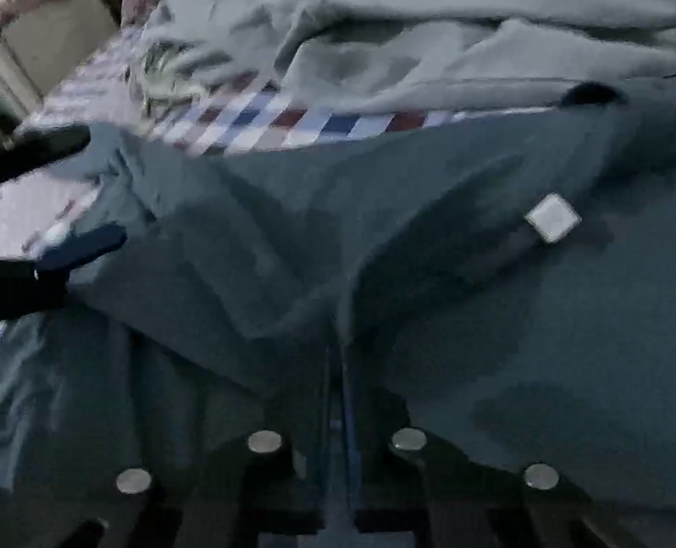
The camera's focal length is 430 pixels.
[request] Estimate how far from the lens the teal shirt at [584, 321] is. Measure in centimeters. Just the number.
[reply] 14.2
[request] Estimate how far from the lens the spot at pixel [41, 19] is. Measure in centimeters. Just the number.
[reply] 86.0
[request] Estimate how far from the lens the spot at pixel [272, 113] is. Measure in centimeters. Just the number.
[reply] 32.4
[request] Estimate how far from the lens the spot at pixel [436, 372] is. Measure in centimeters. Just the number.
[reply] 15.2
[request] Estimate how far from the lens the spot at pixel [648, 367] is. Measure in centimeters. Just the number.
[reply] 12.4
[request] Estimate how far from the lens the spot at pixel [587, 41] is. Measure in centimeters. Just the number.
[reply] 20.8
